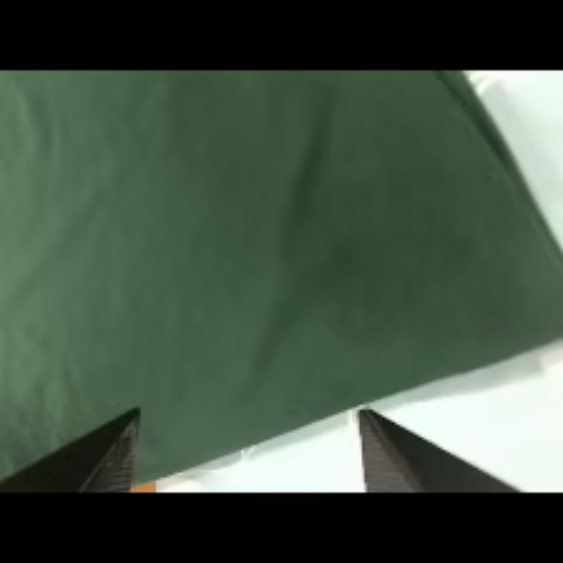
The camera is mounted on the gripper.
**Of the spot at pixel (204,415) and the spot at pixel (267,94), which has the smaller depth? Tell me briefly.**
The spot at pixel (267,94).

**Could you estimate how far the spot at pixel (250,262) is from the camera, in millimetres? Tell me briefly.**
Estimated at 267 millimetres.

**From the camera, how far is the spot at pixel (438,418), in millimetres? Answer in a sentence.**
Its depth is about 230 millimetres.

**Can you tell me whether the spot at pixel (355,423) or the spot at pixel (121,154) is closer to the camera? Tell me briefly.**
Going with the spot at pixel (355,423).

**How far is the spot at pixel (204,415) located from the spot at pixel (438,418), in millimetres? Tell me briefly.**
About 137 millimetres.

